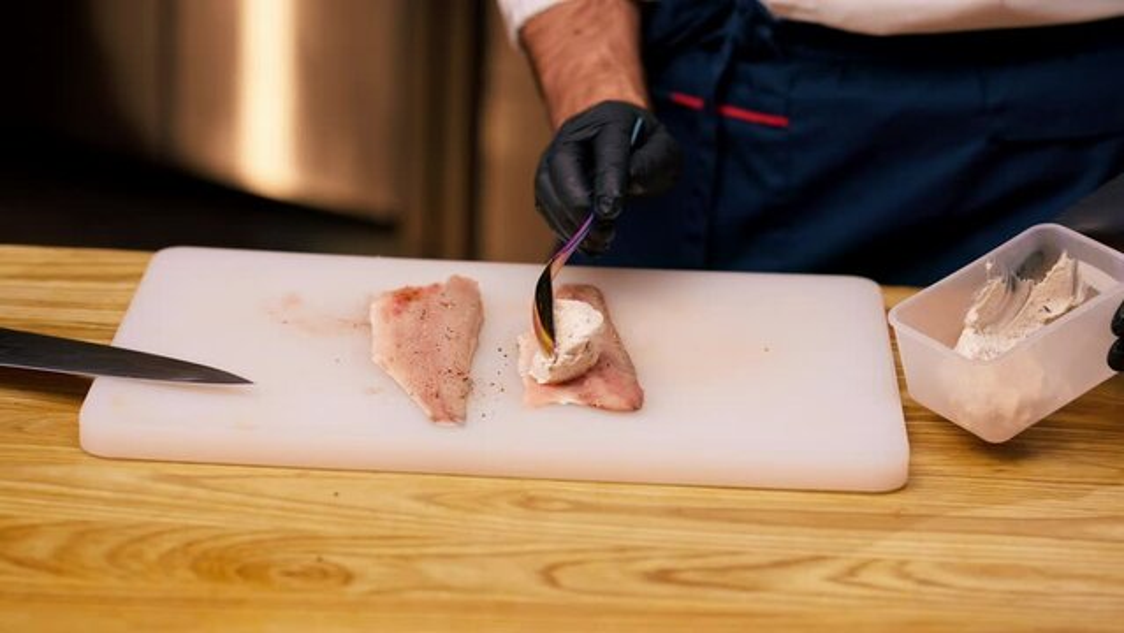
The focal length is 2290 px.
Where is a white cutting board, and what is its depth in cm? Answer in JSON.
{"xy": [349, 410], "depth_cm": 149.4}
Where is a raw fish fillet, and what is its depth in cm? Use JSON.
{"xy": [430, 343], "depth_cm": 154.4}
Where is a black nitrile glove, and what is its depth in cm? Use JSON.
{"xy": [602, 169], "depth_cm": 161.2}
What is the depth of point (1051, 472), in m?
1.485
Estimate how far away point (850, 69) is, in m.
1.788
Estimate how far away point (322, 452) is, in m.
1.466
